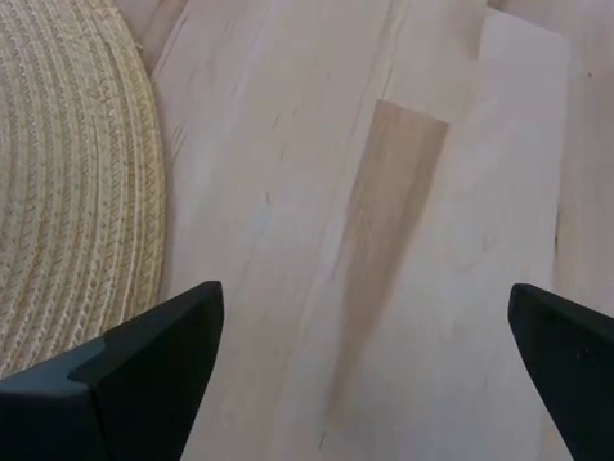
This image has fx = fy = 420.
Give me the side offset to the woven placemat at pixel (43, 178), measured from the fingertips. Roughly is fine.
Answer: Left by 0.11 m.
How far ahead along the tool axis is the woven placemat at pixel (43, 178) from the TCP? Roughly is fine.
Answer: 0.04 m.
